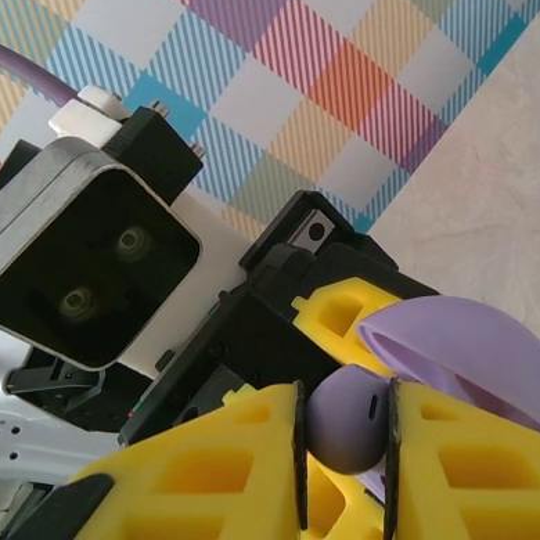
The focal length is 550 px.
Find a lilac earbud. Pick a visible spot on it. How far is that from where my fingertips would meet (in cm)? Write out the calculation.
Where the fingertips would meet: pixel (345, 414), depth ≈ 9.3 cm
Lilac earbud: pixel (348, 409), depth ≈ 8.3 cm
Ahead = object depth − fingertip depth = 8.3 − 9.3 = -1.0 cm
Right of the fingertips ≈ 0.0 cm
Down from the fingertips ≈ -0.5 cm
Distance = √(ahead² + right² + down²) = √((-1.0)² + 0.0² + (-0.5)²) = 1.1 cm
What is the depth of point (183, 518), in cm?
5.6
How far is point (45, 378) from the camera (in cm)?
25.6
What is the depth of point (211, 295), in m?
0.17
